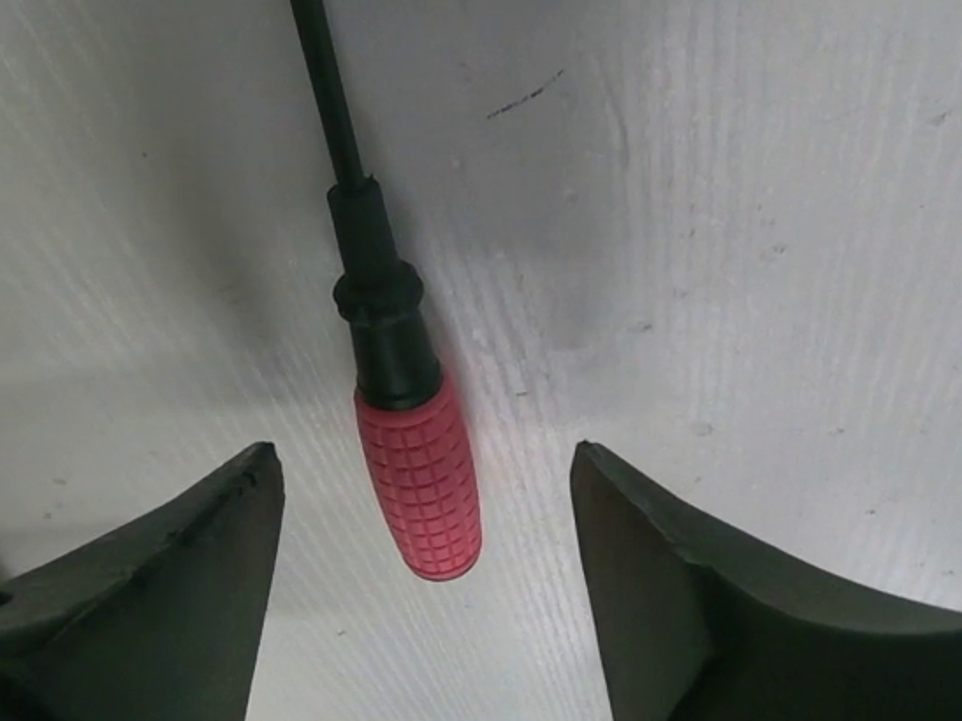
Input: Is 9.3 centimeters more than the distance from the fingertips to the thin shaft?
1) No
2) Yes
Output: 2
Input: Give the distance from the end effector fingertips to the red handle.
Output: 0.3 centimeters
